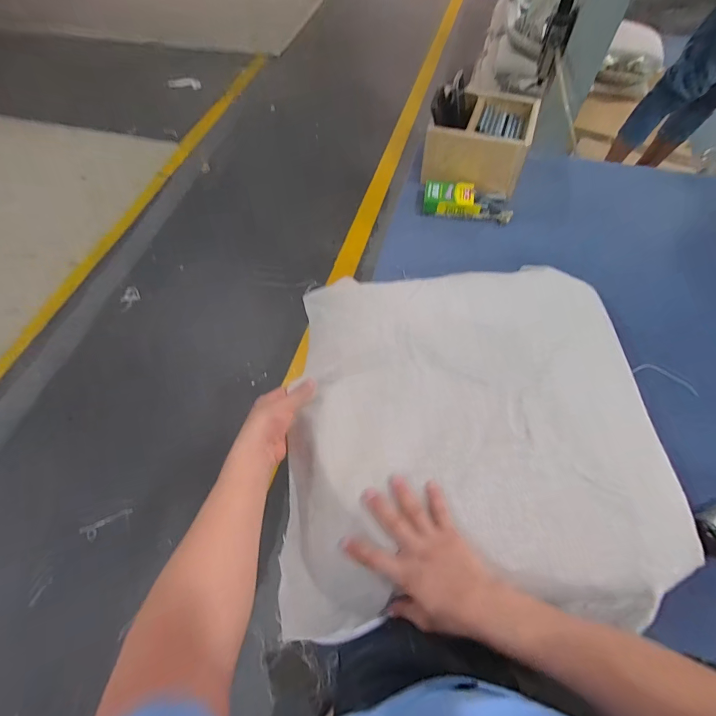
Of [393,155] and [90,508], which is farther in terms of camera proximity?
[393,155]

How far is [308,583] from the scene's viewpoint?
0.46 meters

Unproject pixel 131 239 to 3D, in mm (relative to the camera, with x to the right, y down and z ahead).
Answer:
(-1172, -612, 1870)

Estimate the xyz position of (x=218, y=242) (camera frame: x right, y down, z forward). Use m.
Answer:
(-0.702, -0.581, 1.821)

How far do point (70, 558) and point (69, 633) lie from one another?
0.703ft

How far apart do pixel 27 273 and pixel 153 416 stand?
1134mm

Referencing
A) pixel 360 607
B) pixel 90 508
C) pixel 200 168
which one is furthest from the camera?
pixel 200 168

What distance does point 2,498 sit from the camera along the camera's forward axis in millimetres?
1247

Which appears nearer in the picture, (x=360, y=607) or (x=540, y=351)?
(x=360, y=607)

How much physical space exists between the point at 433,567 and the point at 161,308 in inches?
68.57

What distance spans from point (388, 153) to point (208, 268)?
1.24m

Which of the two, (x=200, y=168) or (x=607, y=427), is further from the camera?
(x=200, y=168)

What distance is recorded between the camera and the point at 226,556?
35.3cm

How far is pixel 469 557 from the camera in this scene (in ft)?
1.42

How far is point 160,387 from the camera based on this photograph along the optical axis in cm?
161.9

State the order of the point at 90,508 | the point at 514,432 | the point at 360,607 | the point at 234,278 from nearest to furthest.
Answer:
1. the point at 360,607
2. the point at 514,432
3. the point at 90,508
4. the point at 234,278

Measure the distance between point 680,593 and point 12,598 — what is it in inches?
67.49

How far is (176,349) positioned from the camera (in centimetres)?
169.8

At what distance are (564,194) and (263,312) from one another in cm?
139.9

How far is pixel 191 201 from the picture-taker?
189.2 cm

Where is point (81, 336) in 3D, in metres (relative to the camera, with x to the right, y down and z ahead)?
(-1.238, -0.097, 1.618)

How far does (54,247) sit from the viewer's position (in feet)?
6.58

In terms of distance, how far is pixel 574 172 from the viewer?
0.82m
